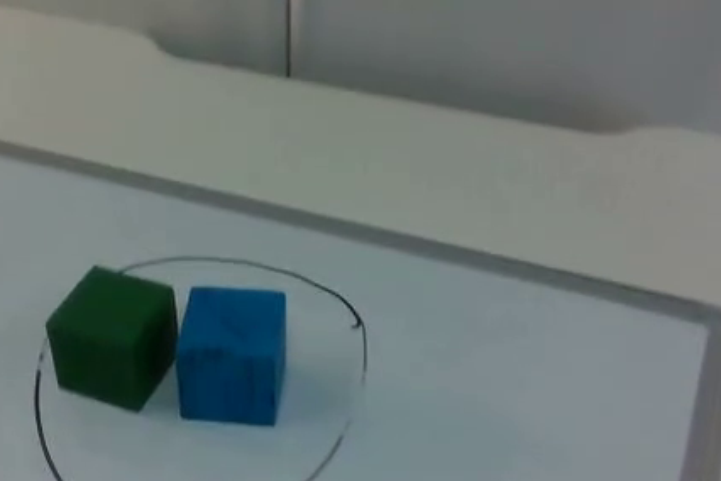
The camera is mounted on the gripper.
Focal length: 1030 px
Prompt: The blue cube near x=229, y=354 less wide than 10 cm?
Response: yes

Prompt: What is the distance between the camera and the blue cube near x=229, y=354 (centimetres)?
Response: 49.1 cm from the camera.

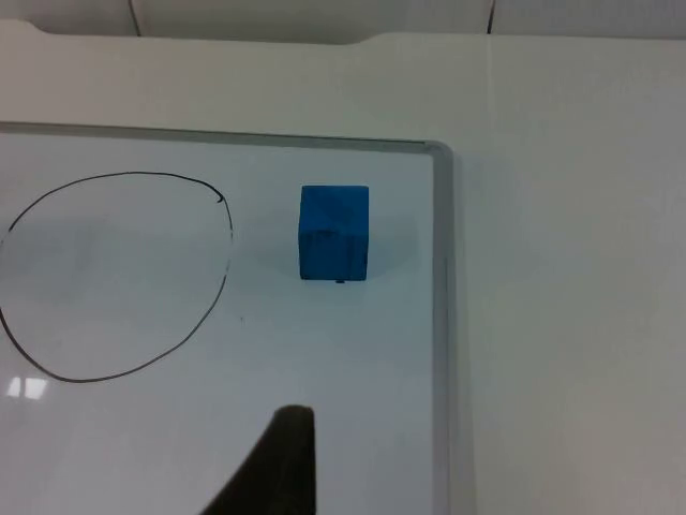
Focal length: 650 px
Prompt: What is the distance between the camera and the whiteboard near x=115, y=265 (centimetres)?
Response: 49.7 cm from the camera.

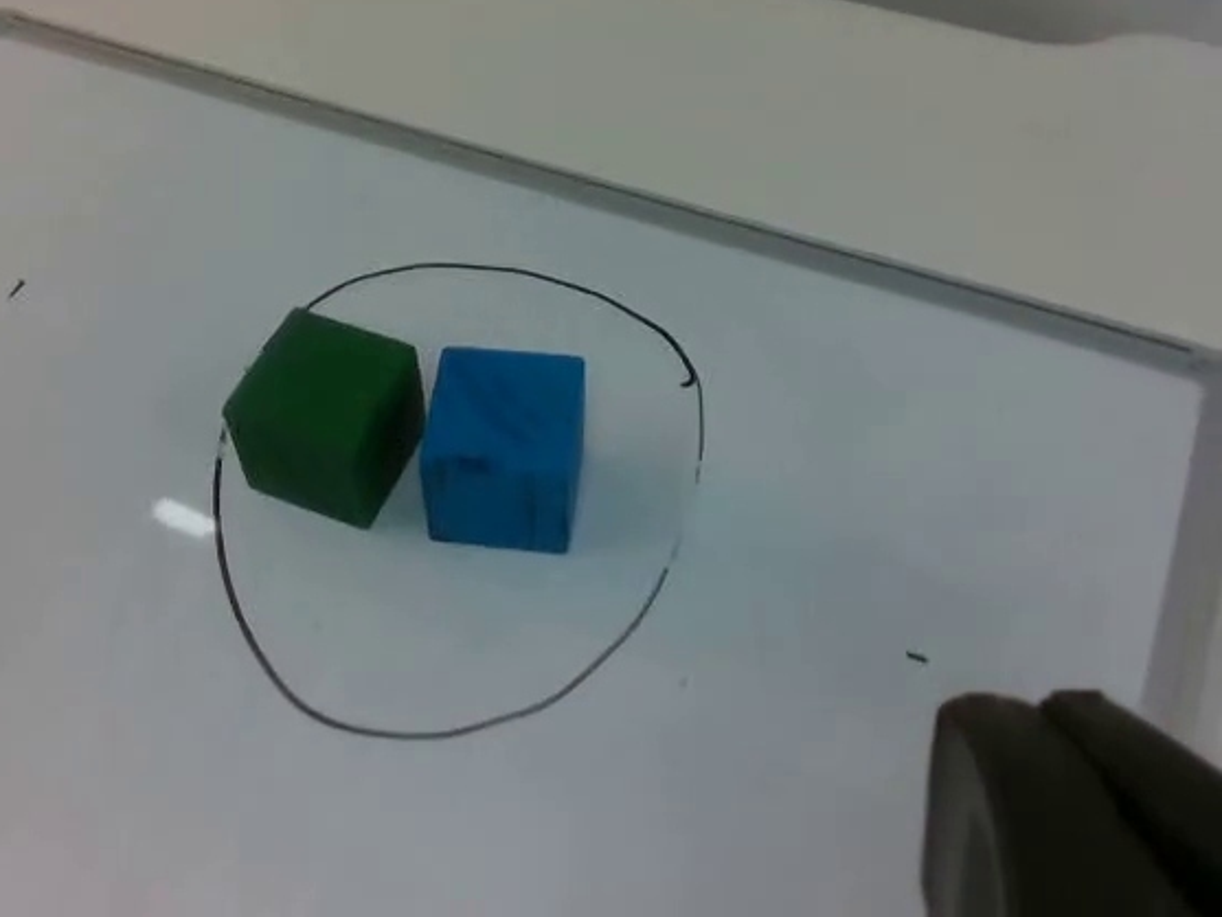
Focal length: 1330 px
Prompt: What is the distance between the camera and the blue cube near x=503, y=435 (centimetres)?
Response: 43.0 cm from the camera.

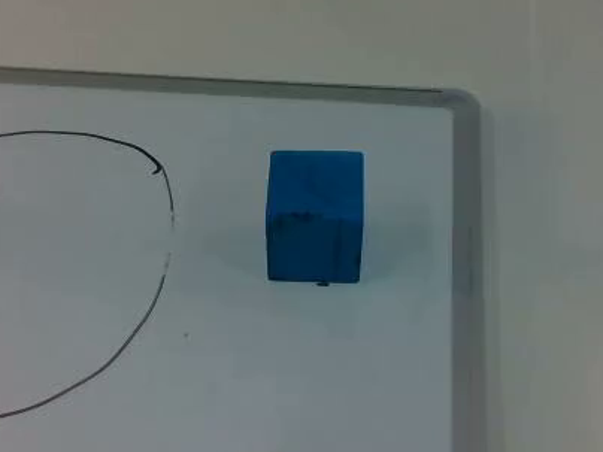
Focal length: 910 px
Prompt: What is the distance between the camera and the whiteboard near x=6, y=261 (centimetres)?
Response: 49.7 cm from the camera.

